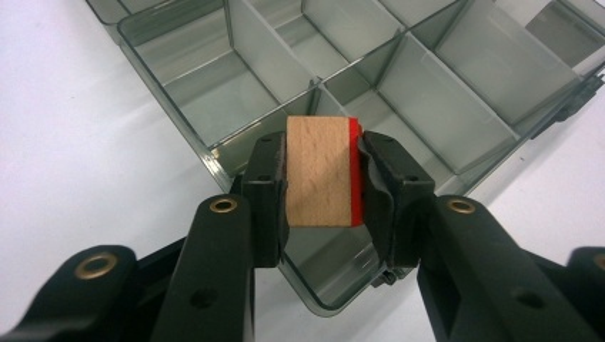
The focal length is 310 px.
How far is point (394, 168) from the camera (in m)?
0.076
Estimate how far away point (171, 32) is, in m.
0.136
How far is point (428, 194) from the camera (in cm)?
7.1
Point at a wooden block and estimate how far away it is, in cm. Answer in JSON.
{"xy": [321, 153], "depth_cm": 9.1}
